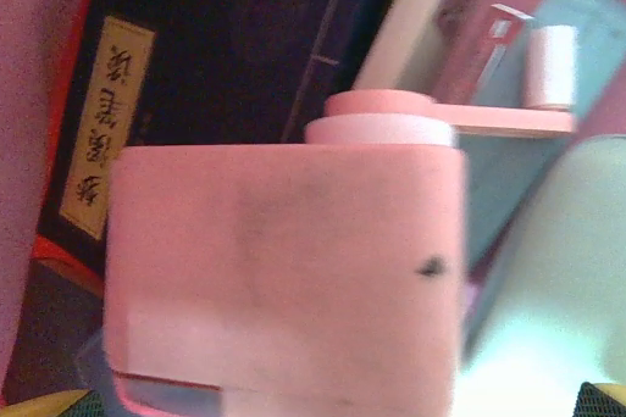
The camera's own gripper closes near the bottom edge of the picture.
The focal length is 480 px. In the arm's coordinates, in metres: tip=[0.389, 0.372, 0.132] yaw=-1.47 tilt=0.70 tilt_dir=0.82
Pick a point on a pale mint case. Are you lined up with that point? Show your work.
Pale mint case: at (624, 290)
Going straight down, the gripper lands at: (340, 410)
Gap right in the image ~ 0.051 m
Gap up in the image ~ 0.021 m
Image right, in the arm's axes = (cos(yaw), sin(yaw)) = (cos(-1.47), sin(-1.47)) = (0.101, -0.995)
Image up, in the arm's axes = (-sin(yaw), cos(yaw)) = (0.995, 0.101)
Move = gap right * image right + gap up * image up = 0.051 * (0.101, -0.995) + 0.021 * (0.995, 0.101) = (0.026, -0.049) m
Target = tip + move = (0.389, 0.372) + (0.026, -0.049) = (0.415, 0.323) m
Distance to move = sqrt(0.026**2 + (-0.049)**2) = 0.055 m
Lined up (within 0.02 m)? 0.055 >= 0.02, so no
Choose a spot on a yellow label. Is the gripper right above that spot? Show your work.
Yellow label: at (125, 67)
Going straight down, the gripper lands at: (340, 410)
Gap right in the image ~ -0.122 m
Gap up in the image ~ 0.110 m
Image right, in the arm's axes = (cos(yaw), sin(yaw)) = (cos(-1.47), sin(-1.47)) = (0.101, -0.995)
Image up, in the arm's axes = (-sin(yaw), cos(yaw)) = (0.995, 0.101)
Move = gap right * image right + gap up * image up = -0.122 * (0.101, -0.995) + 0.110 * (0.995, 0.101) = (0.097, 0.133) m
Target = tip + move = (0.389, 0.372) + (0.097, 0.133) = (0.486, 0.505) m
Distance to move = sqrt(0.097**2 + 0.133**2) = 0.165 m
Lined up (within 0.02 m)? 0.165 >= 0.02, so no
